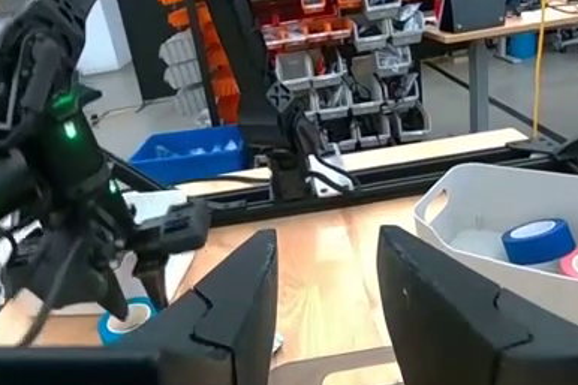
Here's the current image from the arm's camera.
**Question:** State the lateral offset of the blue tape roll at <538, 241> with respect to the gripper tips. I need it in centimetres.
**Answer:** Roughly 23.3 centimetres right for the blue tape roll at <538, 241>.

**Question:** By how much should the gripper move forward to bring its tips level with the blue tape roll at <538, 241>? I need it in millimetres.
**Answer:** 302 millimetres in the pointing direction.

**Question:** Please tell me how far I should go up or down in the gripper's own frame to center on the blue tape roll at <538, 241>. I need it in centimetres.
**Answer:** For the arm to point straight at the blue tape roll at <538, 241>, its up/down shift in the tool frame is 17.3 centimetres down.

